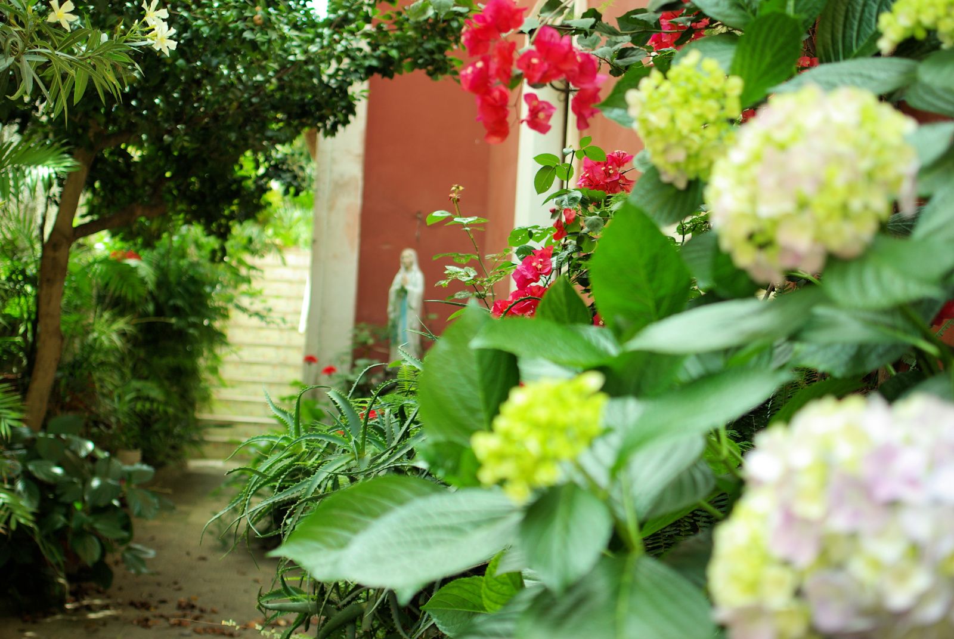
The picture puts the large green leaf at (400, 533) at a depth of 77 cm.
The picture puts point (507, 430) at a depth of 75 cm.
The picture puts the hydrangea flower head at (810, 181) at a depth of 75 cm.
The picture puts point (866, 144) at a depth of 75 cm.
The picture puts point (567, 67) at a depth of 88 cm.
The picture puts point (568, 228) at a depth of 104 cm.
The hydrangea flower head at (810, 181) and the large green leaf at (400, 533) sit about 38 cm from each other.
